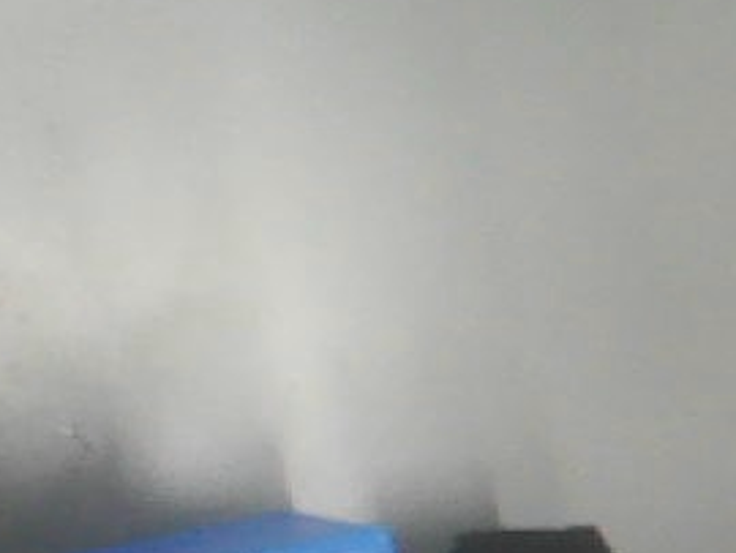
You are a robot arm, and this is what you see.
(1) Give the depth of point (633,227) relative to the camera.
1: 14.8 centimetres
2: 10.0 centimetres
Solution: 1: 14.8 centimetres
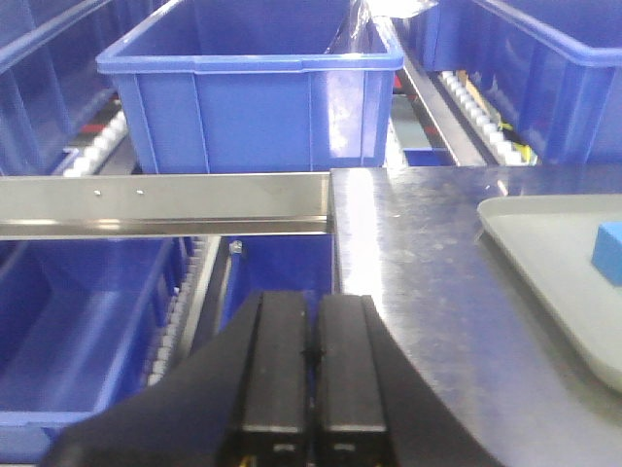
(2) Give the depth of point (497,267) relative to the camera.
1: 38.7 centimetres
2: 25.0 centimetres
Solution: 1: 38.7 centimetres
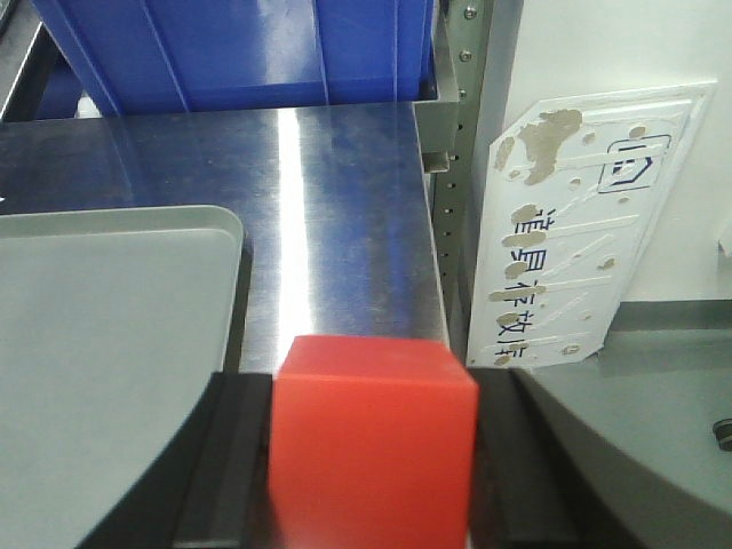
(3) Give the depth of the steel table @ (343,206) relative to the camera.
1: 43.6 centimetres
2: 89.8 centimetres
3: 21.2 centimetres
4: 184.9 centimetres
Solution: 1: 43.6 centimetres
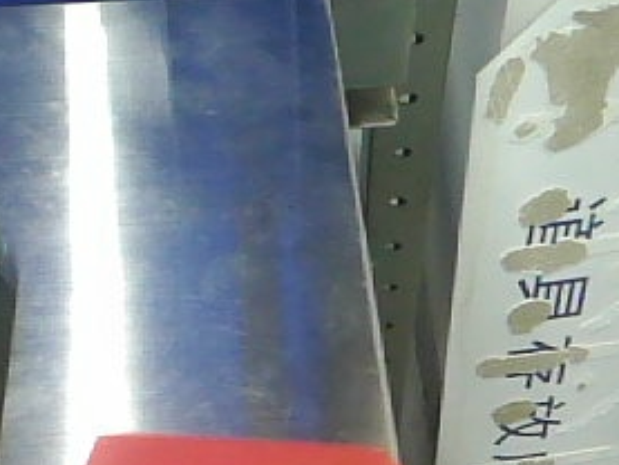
(4) Give the depth of point (307,159) relative to the camera.
1: 45.3 centimetres
2: 23.9 centimetres
Solution: 1: 45.3 centimetres
